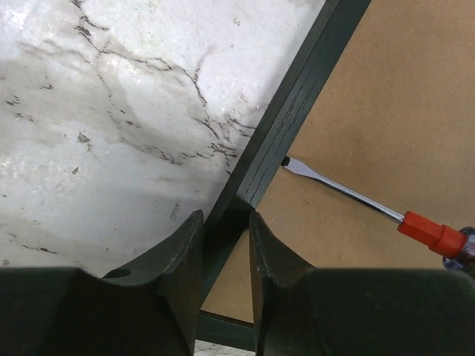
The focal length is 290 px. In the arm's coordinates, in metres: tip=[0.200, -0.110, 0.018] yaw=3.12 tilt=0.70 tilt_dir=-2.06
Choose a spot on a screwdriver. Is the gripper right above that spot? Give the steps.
Screwdriver: pixel (454, 245)
Spot straight below the gripper: (226, 218)
Error right in the image ≈ 0.074 m
Error up in the image ≈ 0.002 m
Image right, in the arm's axes = (cos(yaw), sin(yaw)) = (cos(3.12), sin(3.12)) = (-1.000, 0.022)
Image up, in the arm's axes = (-sin(yaw), cos(yaw)) = (-0.022, -1.000)
Move = error right × image right + error up × image up = 0.074 × (-1.000, 0.022) + 0.002 × (-0.022, -1.000) = (-0.074, 0.000) m
Target = tip + move = (0.200, -0.110) + (-0.074, 0.000) = (0.126, -0.110) m
Distance to move = √((-0.074)² + 0.000²) = 0.074 m
Lined up (within 0.02 m)? 0.074 ≥ 0.02, so no
